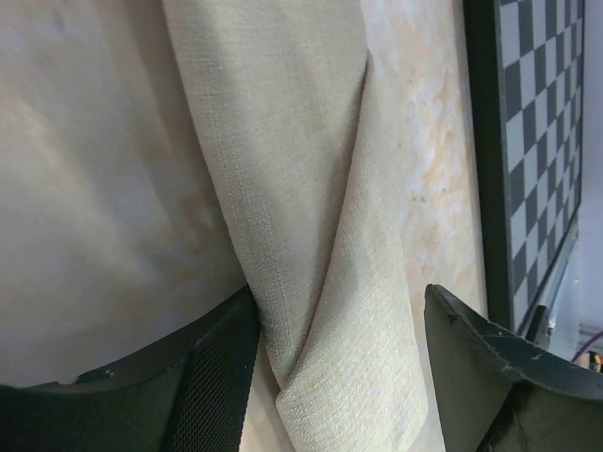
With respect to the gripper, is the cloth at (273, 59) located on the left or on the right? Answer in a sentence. That's left.
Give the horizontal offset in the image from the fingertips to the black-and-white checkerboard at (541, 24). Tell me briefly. About 154 mm right, I think.
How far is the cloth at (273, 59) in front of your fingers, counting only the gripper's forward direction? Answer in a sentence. I'd say 47 mm.
